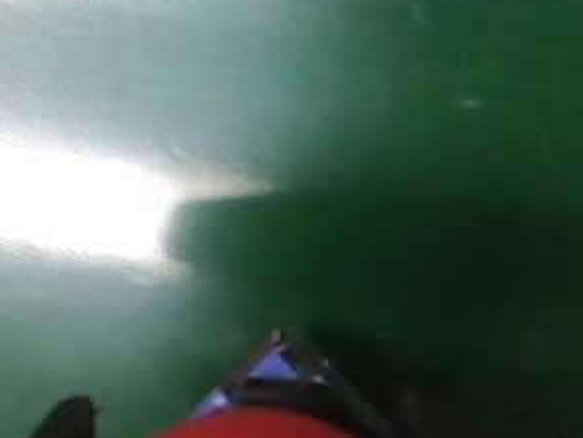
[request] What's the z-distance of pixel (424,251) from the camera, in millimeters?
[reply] About 179mm.
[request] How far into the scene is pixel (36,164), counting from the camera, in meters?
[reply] 0.177m or so.
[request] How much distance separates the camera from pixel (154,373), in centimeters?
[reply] Depth: 17.7cm.
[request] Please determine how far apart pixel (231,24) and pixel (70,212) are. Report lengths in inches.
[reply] Somewhere around 1.8in.
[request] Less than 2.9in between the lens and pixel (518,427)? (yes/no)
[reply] no
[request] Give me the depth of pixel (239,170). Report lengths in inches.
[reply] The depth is 7.0in.
